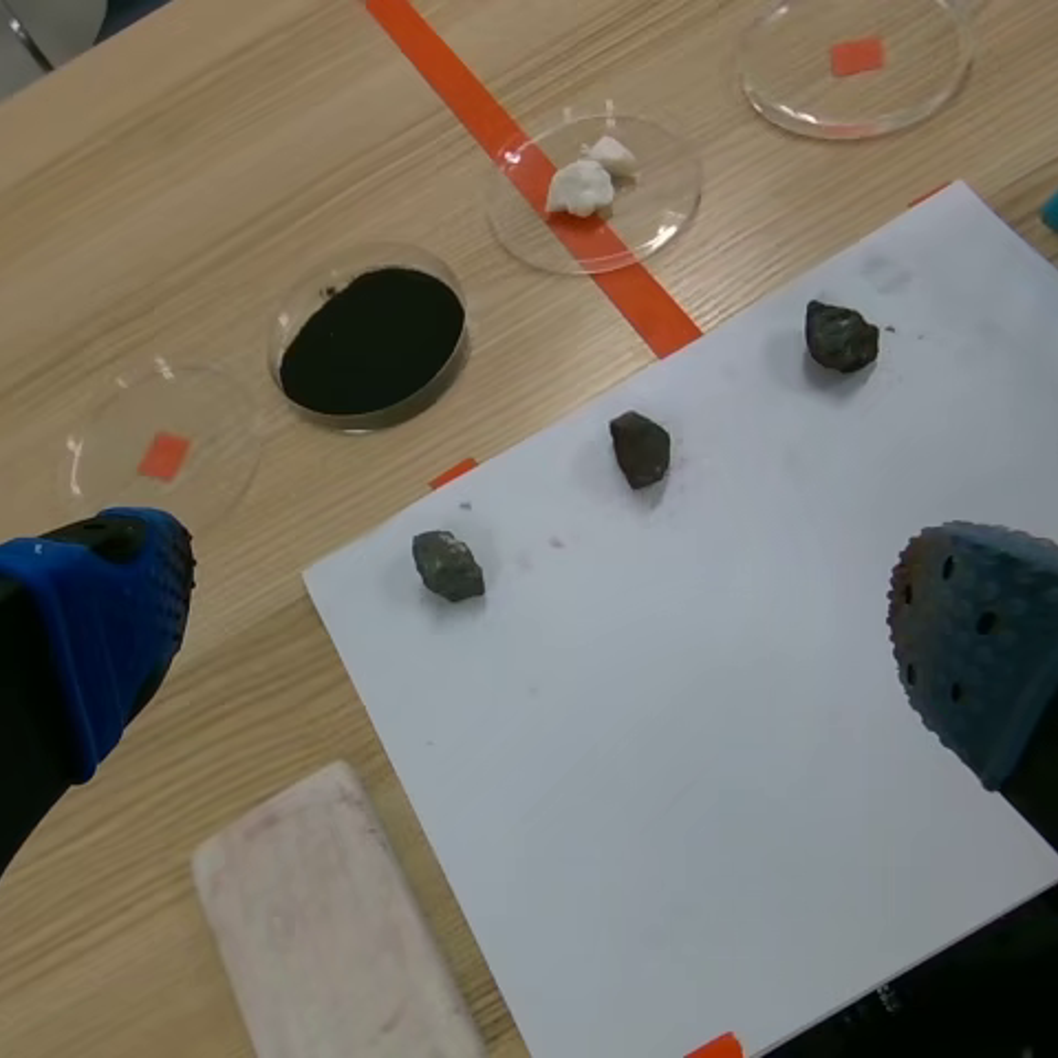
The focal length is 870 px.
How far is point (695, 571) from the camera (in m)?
0.30
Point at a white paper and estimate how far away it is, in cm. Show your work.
Pixel: (726, 726)
Endpoints: (647, 369), (971, 930)
Span in the image = √((971 − 647)² + (930 − 369)²) = 648 px
Physical span ≈ 21.3 cm
Distance = focal length × physical span ÷ span in the image = 870 × 21.3 ÷ 648 = 28.6 cm
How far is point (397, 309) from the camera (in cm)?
37.5
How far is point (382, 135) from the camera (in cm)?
42.5
